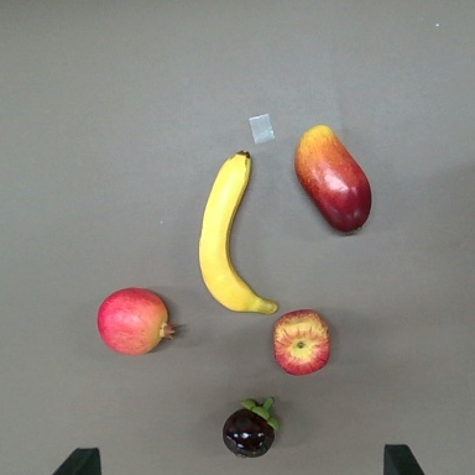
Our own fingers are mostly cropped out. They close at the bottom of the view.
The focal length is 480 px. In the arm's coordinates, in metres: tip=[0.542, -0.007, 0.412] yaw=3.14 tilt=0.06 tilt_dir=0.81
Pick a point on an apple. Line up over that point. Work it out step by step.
Apple: pixel (301, 335)
Spot straight below the gripper: (283, 280)
Offset right in the image ~ 0.021 m
Offset up in the image ~ -0.054 m
Image right, in the arm's axes = (cos(yaw), sin(yaw)) = (cos(3.14), sin(3.14)) = (-1.000, 0.002)
Image up, in the arm's axes = (-sin(yaw), cos(yaw)) = (-0.002, -1.000)
Move = offset right * image right + offset up * image up = 0.021 * (-1.000, 0.002) + (-0.054) * (-0.002, -1.000) = (-0.021, 0.054) m
Target = tip + move = (0.542, -0.007) + (-0.021, 0.054) = (0.521, 0.047) m
Distance to move = sqrt((-0.021)**2 + 0.054**2) = 0.058 m
Already lined up (within 0.02 m)? 0.058 >= 0.02, so no
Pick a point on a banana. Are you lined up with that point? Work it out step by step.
Banana: pixel (224, 282)
Spot straight below the gripper: (283, 280)
Offset right in the image ~ -0.067 m
Offset up in the image ~ 0.003 m
Image right, in the arm's axes = (cos(yaw), sin(yaw)) = (cos(3.14), sin(3.14)) = (-1.000, 0.002)
Image up, in the arm's axes = (-sin(yaw), cos(yaw)) = (-0.002, -1.000)
Move = offset right * image right + offset up * image up = -0.067 * (-1.000, 0.002) + 0.003 * (-0.002, -1.000) = (0.067, -0.003) m
Target = tip + move = (0.542, -0.007) + (0.067, -0.003) = (0.609, -0.010) m
Distance to move = sqrt(0.067**2 + (-0.003)**2) = 0.067 m
Lined up (within 0.02 m)? 0.067 >= 0.02, so no
